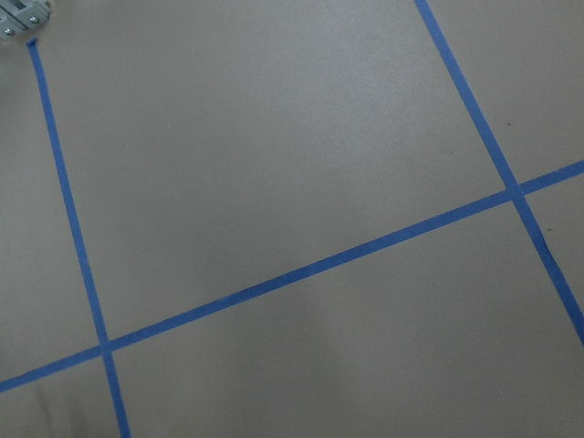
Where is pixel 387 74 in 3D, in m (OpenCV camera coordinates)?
(0.089, -0.135, 0.396)

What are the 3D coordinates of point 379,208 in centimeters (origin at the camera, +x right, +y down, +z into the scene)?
(7.7, -0.8, 37.5)

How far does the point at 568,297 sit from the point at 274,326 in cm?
24.1

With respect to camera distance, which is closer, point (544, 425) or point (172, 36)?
point (544, 425)

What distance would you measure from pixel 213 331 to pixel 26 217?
0.785ft

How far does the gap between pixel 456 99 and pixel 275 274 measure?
0.747ft

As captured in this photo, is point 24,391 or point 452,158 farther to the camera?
point 24,391

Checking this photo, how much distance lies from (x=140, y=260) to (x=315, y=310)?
17.7 cm

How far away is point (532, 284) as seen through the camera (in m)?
0.340

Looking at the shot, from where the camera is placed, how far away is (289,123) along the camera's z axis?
405 millimetres

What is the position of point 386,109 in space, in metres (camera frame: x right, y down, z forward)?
(0.087, -0.100, 0.389)

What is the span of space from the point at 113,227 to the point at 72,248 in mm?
49

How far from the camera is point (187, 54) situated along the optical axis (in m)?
0.441

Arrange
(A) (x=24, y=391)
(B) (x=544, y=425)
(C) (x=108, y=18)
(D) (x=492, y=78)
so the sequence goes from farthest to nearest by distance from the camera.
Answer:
(C) (x=108, y=18)
(A) (x=24, y=391)
(D) (x=492, y=78)
(B) (x=544, y=425)

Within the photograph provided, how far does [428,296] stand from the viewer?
354 millimetres

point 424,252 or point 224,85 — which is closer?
point 424,252

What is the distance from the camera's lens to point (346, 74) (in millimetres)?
403

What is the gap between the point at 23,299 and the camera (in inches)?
16.76

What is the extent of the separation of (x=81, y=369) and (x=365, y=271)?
11.18 inches

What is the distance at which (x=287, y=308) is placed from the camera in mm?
374

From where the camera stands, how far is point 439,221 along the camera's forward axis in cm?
36.3

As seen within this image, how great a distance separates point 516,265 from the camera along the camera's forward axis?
34.5cm

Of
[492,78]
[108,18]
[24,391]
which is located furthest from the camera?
[108,18]
